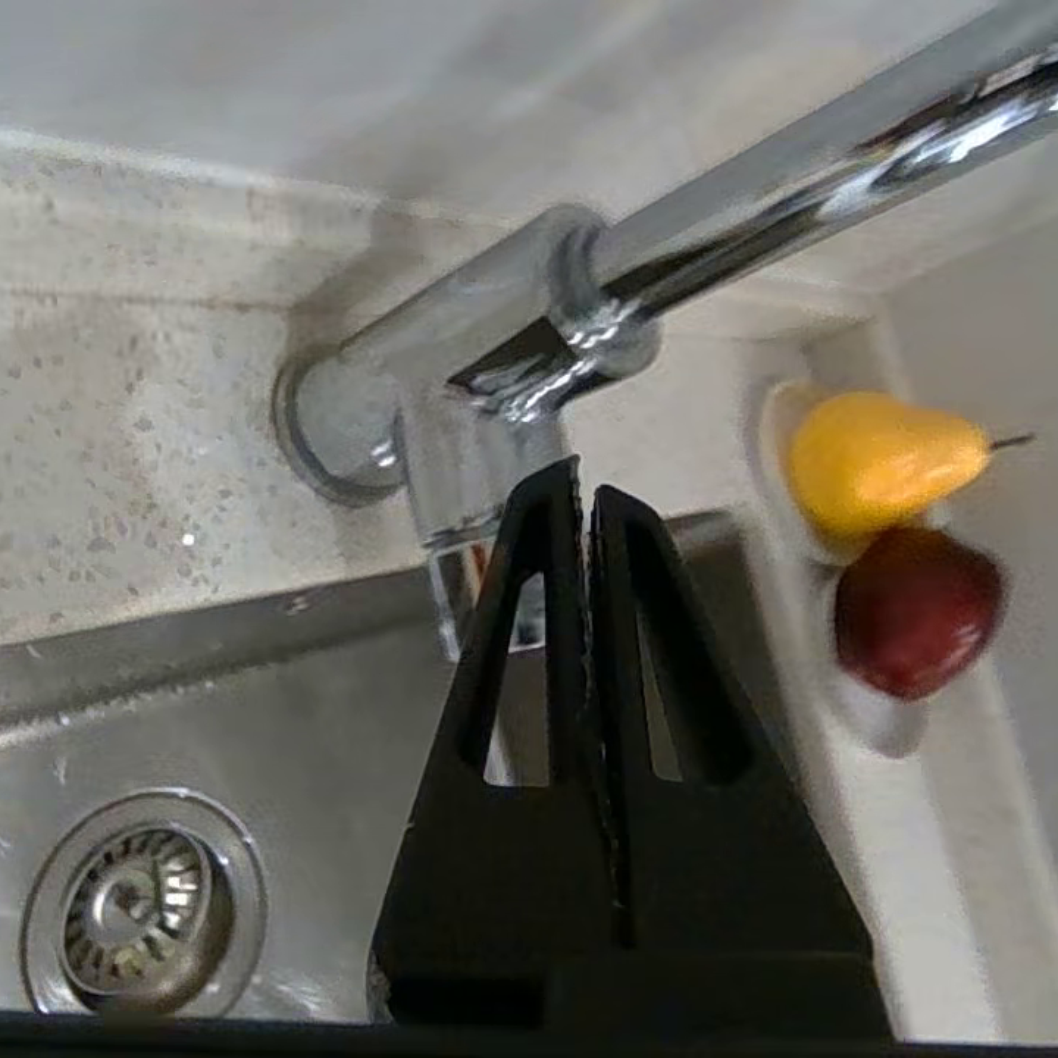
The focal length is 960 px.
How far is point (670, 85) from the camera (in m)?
0.28
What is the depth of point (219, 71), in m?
0.21
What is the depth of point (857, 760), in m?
0.50
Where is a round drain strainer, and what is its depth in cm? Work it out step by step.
Location: (144, 923)
Edges: (30, 901), (261, 905)
Size in the image = sqrt((261 - 30)**2 + (905 - 901)**2) = 231 px
True size ~ 10.7 cm
Depth = focal length * true size / size in the image = 960 * 10.7 / 231 = 44.5 cm
